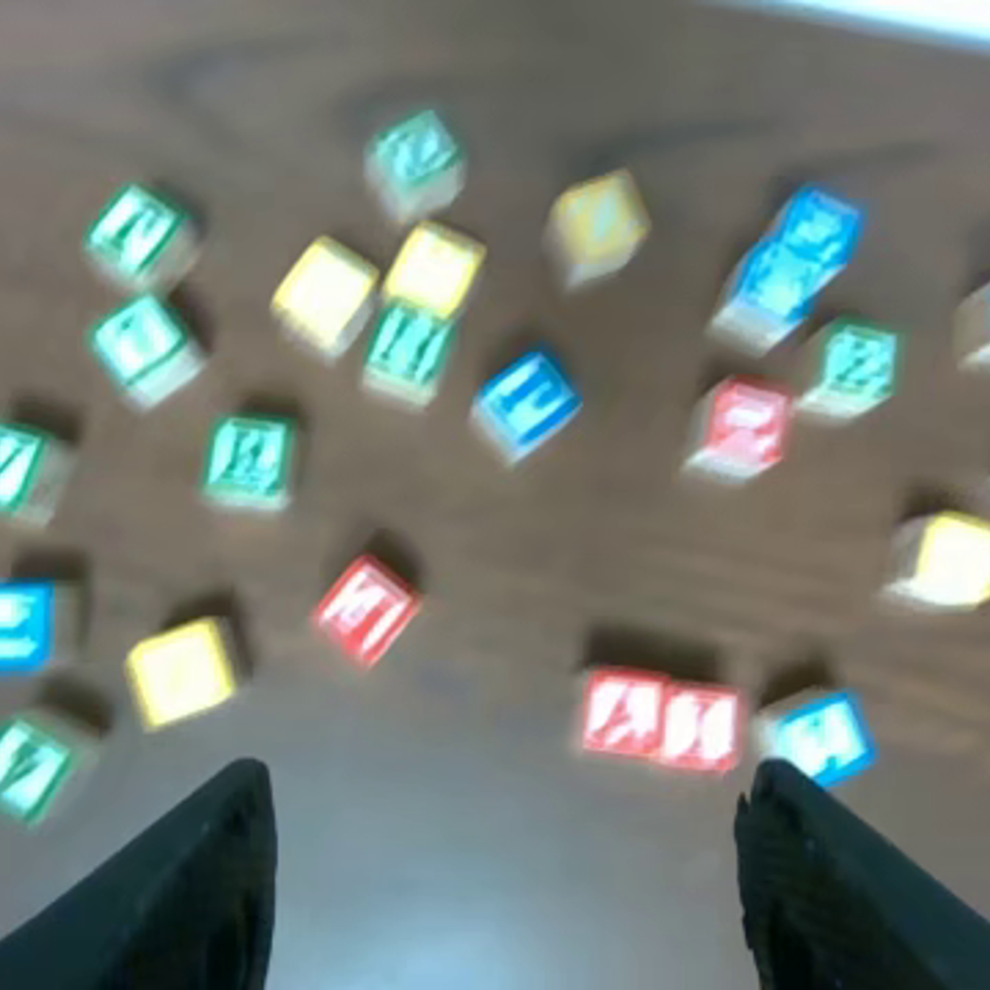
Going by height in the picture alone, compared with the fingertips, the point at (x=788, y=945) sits lower.
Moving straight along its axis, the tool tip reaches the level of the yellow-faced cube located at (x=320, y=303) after 29 centimeters.
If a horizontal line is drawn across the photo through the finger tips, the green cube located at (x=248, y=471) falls above it.
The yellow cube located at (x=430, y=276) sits 30 centimeters from the gripper's fingertips.
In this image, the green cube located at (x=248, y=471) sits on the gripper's left.
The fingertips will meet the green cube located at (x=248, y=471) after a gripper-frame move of 10 centimeters to the left, 7 centimeters down and 24 centimeters forward.
